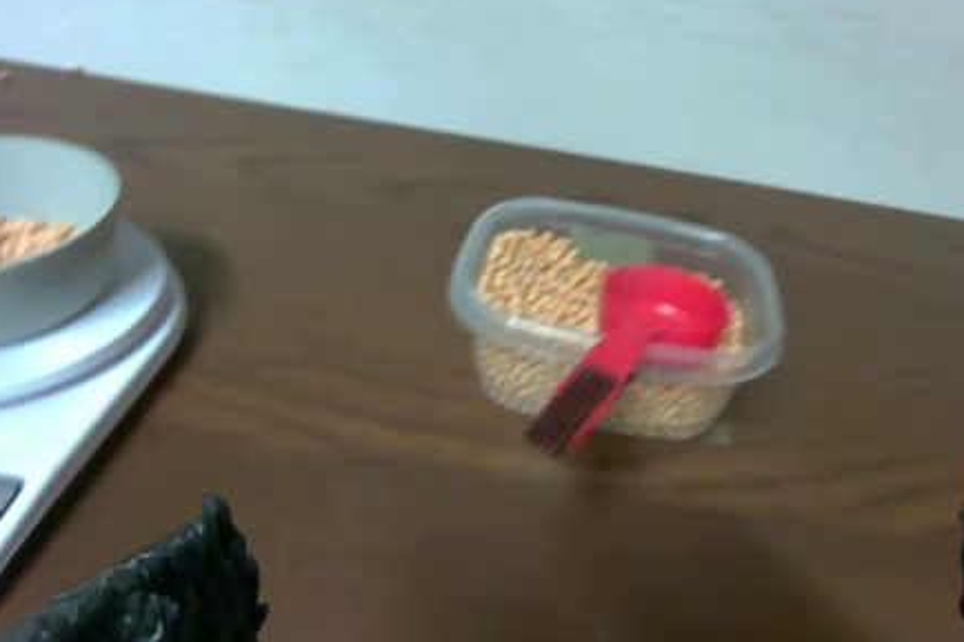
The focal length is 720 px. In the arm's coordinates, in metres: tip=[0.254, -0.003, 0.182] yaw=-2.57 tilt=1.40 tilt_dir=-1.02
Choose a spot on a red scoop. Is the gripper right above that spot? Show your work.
Red scoop: at (654, 298)
Spot straight below the gripper: below the image
Error right in the image ≈ 0.054 m
Error up in the image ≈ 0.253 m
Image right, in the arm's axes = (cos(yaw), sin(yaw)) = (cos(-2.57), sin(-2.57)) = (-0.841, -0.541)
Image up, in the arm's axes = (-sin(yaw), cos(yaw)) = (0.541, -0.841)
Move = error right × image right + error up × image up = 0.054 × (-0.841, -0.541) + 0.253 × (0.541, -0.841) = (0.091, -0.242) m
New position = tip + move = (0.254, -0.003) + (0.091, -0.242) = (0.345, -0.245) m
Distance to move = √(0.091² + (-0.242)²) = 0.259 m
Lined up (within 0.02 m)? 0.259 ≥ 0.02, so no
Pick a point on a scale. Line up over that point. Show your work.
Scale: at (3, 414)
Spot straight below the gripper: below the image
Error right in the image ≈ -0.217 m
Error up in the image ≈ 0.153 m
Image right, in the arm's axes = (cos(yaw), sin(yaw)) = (cos(-2.57), sin(-2.57)) = (-0.841, -0.541)
Image up, in the arm's axes = (-sin(yaw), cos(yaw)) = (0.541, -0.841)
Move = error right × image right + error up × image up = -0.217 × (-0.841, -0.541) + 0.153 × (0.541, -0.841) = (0.265, -0.011) m
New position = tip + move = (0.254, -0.003) + (0.265, -0.011) = (0.519, -0.014) m
Distance to move = √(0.265² + (-0.011)²) = 0.265 m
Lined up before moving (within 0.02 m)? 0.265 ≥ 0.02, so no
